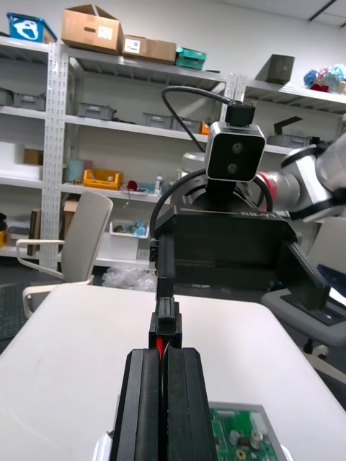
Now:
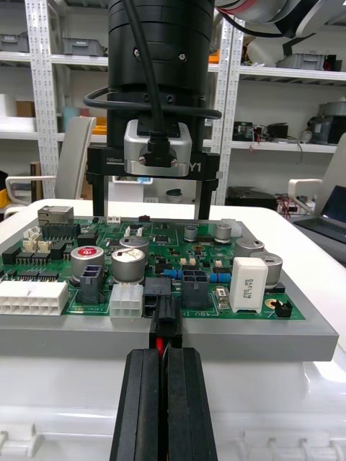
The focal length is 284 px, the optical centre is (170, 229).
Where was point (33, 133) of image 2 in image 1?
[38, 182]
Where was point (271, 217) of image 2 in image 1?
[266, 319]
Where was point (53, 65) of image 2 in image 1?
[66, 123]
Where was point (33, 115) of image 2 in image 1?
[39, 164]
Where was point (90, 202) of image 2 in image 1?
[105, 290]
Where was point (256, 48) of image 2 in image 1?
hidden
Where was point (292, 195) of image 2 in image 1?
hidden
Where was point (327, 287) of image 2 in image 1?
[318, 421]
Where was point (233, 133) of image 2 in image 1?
hidden
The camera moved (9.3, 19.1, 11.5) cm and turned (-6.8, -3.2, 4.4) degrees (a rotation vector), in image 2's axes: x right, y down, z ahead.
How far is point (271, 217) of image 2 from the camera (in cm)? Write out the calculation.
In image 1: (266, 319)
Lens distortion: small
Corrected for the turn = (266, 319) rotated by (6.8, 3.2, -4.4) degrees = (286, 277)
Shift in y = 277 − 217 = 60 px
Pixels from centre = 277 − 229 = 48 px
Depth = (focal length × move down − pixels from centre × move ahead) ÷ shift = (284 × 19.1 − 48 × 11.5) ÷ 60 = (5424.4 − 552) ÷ 60 = 4872.4 ÷ 60 = 81.2 cm
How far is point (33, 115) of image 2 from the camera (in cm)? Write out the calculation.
In image 1: (39, 164)
Lens distortion: small
Corrected for the turn = (39, 164) rotated by (6.8, 3.2, -4.4) degrees = (48, 139)
Shift in y = 139 − 115 = 24 px
Pixels from centre = 139 − 229 = -90 px
Depth = (focal length × move down − pixels from centre × move ahead) ÷ shift = (284 × 19.1 − (-90) × 11.5) ÷ 24 = (5424.4 − (-1035)) ÷ 24 = 6459.4 ÷ 24 = 269.1 cm
